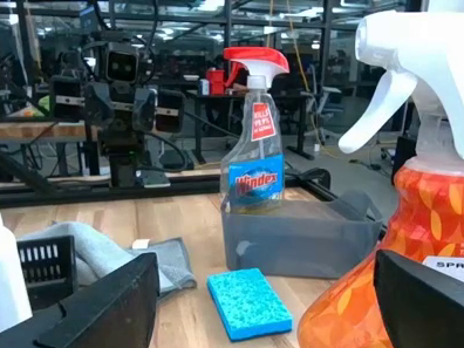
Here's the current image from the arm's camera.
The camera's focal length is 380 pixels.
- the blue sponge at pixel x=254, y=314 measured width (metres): 0.07
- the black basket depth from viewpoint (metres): 0.45
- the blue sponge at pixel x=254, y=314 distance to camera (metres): 0.38
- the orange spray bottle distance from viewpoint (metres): 0.16
